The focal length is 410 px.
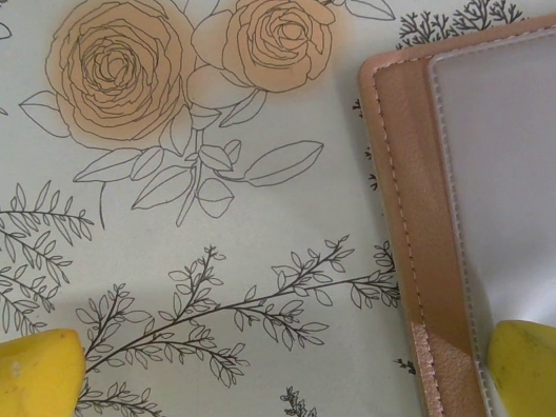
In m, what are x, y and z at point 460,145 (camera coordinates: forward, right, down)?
(0.095, 0.043, -0.015)

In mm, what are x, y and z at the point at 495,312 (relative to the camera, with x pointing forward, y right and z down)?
(97, 51, 24)

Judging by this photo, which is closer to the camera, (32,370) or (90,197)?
(32,370)

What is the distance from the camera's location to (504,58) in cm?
9.3

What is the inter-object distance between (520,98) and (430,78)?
2.2 centimetres

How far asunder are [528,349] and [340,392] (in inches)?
1.71

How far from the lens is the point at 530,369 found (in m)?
0.081

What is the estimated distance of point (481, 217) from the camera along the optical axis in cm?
9.6

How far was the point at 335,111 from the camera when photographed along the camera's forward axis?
98 mm

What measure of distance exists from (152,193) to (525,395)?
94 millimetres

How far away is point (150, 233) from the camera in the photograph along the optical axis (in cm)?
10.5

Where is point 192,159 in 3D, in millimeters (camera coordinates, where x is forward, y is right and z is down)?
(103, -22, -12)

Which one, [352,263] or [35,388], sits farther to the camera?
[352,263]

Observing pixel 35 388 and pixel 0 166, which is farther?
pixel 0 166

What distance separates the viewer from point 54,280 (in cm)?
10.9

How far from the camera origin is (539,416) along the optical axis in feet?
0.259

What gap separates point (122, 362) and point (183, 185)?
4.9 centimetres

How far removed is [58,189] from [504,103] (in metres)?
0.113

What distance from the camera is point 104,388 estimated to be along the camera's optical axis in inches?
4.28

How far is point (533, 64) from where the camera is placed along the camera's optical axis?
92 millimetres
